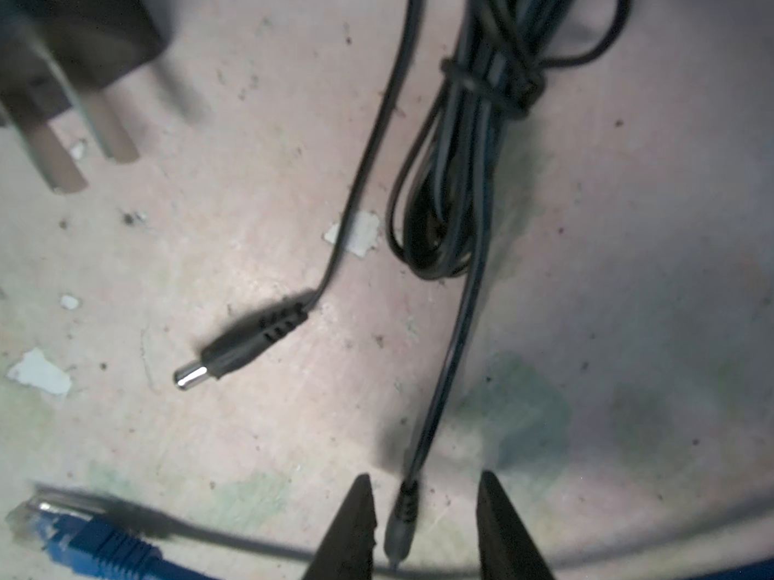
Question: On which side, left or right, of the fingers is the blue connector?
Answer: Left.

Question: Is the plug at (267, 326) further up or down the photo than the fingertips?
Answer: Up.

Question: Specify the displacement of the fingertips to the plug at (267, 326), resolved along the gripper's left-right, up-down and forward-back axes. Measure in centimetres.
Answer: 3.4 centimeters left / 4.0 centimeters up / 1.1 centimeters forward.

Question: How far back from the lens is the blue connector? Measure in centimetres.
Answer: 10.7 centimeters.

